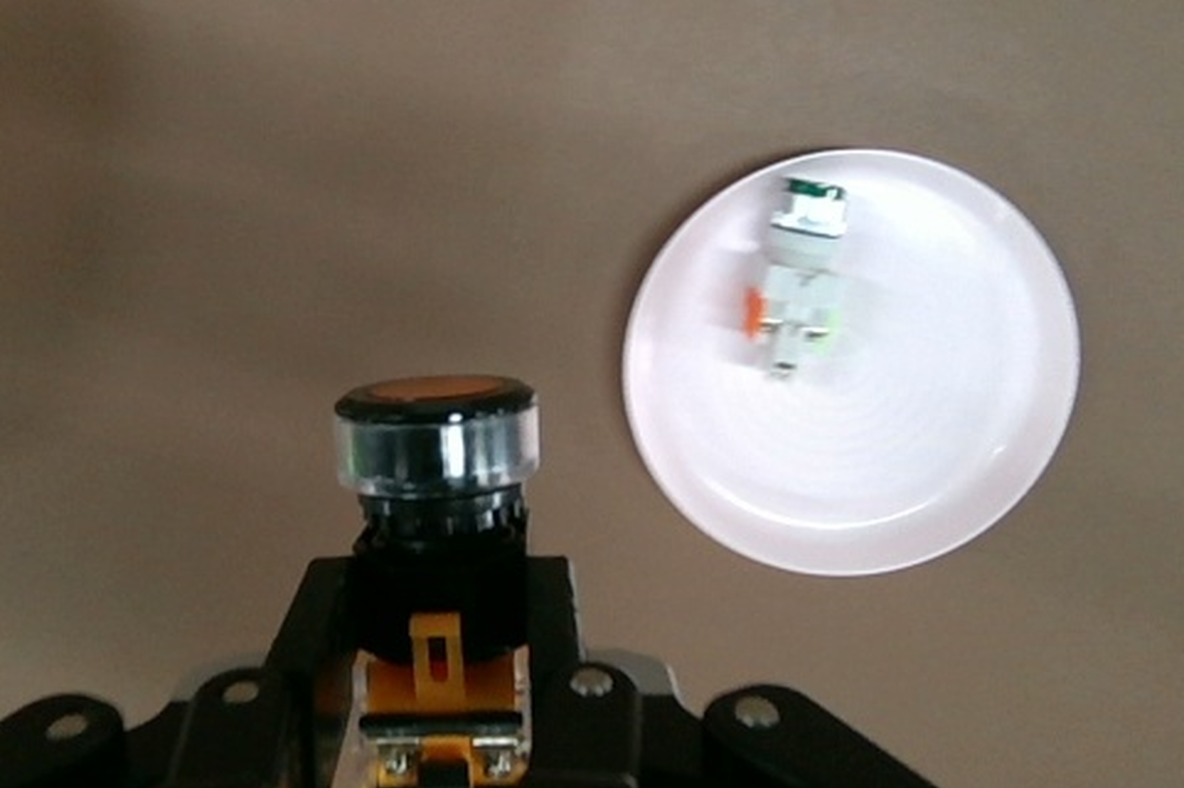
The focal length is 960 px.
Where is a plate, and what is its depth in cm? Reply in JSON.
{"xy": [865, 466], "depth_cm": 41.9}
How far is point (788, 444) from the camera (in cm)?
42.0
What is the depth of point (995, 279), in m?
0.40
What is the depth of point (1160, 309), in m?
0.40
